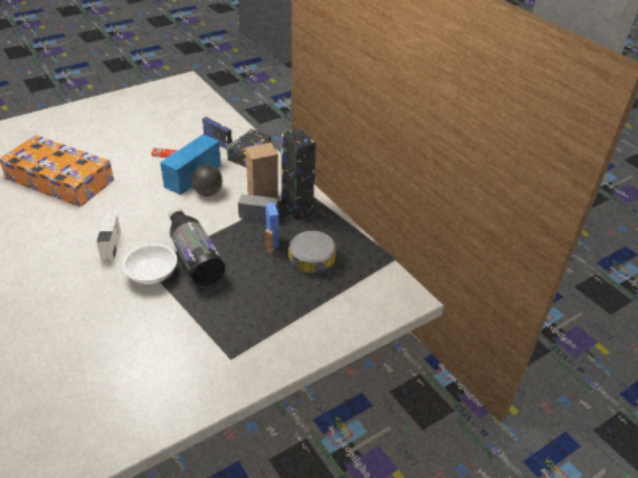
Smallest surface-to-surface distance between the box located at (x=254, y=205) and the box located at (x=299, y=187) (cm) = 2 centimeters
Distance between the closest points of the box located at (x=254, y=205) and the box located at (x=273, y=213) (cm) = 4 centimeters
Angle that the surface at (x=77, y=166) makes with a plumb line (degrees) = 90°
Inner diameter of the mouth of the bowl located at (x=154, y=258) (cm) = 9 centimeters
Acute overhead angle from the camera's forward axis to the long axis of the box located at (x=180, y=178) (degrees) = 32°
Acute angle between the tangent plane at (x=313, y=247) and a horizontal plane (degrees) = 0°
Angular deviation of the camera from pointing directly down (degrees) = 48°
